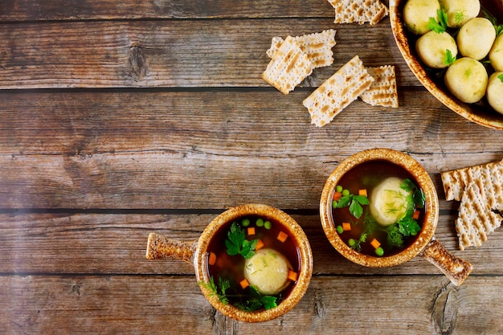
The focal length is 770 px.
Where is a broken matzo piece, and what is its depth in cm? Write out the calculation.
Pixel: (337, 91)
Edge pixels: (311, 117), (364, 67)
Span in the image = √((364 − 311)² + (117 − 67)²) = 73 px
Physical span ≈ 8.5 cm
Distance = focal length × physical span ÷ span in the image = 770 × 8.5 ÷ 73 = 89.7 cm
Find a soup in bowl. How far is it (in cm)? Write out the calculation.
Pixel: (246, 262)
Edge pixels: (148, 244), (312, 271)
Span in the image = √((312 − 148)² + (271 − 244)²) = 166 px
Physical span ≈ 17.9 cm
Distance = focal length × physical span ÷ span in the image = 770 × 17.9 ÷ 166 = 83.0 cm
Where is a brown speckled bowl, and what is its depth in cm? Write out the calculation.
Pixel: (201, 259)
Edge pixels: (148, 243), (312, 271)
Span in the image = √((312 − 148)² + (271 − 243)²) = 166 px
Physical span ≈ 17.5 cm
Distance = focal length × physical span ÷ span in the image = 770 × 17.5 ÷ 166 = 81.2 cm
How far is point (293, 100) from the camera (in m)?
0.90
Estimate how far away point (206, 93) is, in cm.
90.3
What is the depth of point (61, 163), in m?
0.91
